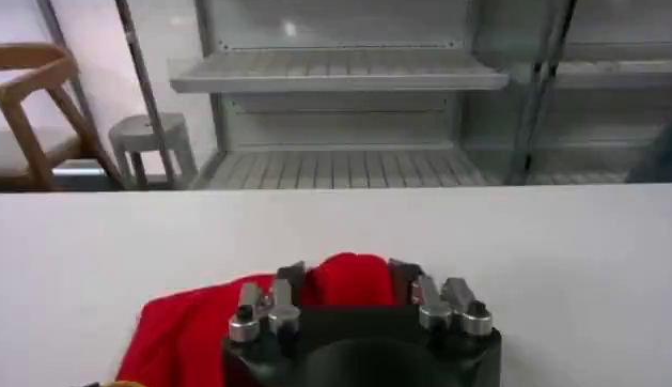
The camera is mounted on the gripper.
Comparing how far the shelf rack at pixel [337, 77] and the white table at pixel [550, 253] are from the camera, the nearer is the white table.
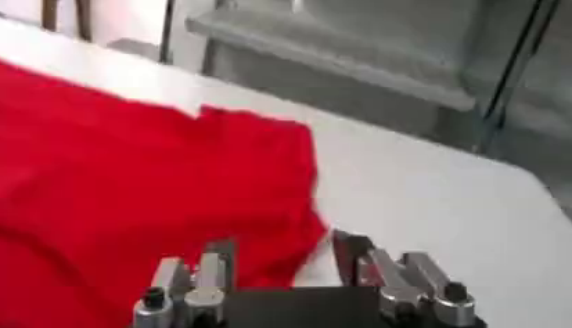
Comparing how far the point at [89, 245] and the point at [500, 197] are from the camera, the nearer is the point at [89, 245].
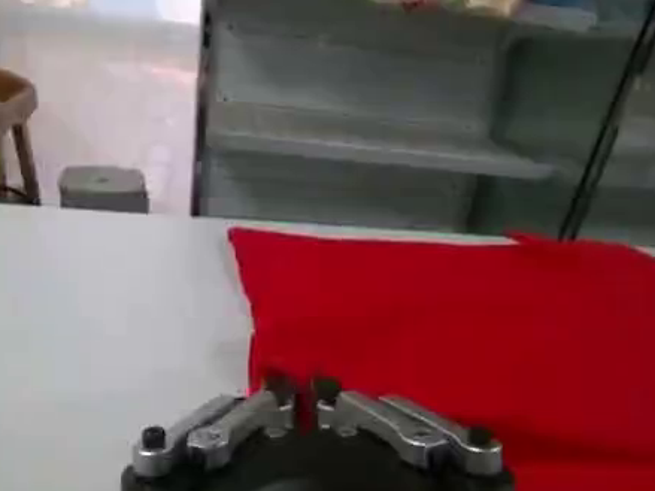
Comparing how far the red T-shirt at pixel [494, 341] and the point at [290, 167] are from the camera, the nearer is the red T-shirt at pixel [494, 341].
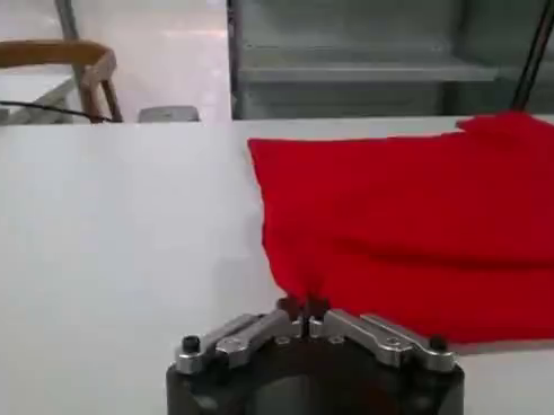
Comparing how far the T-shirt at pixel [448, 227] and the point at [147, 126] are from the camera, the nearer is the T-shirt at pixel [448, 227].
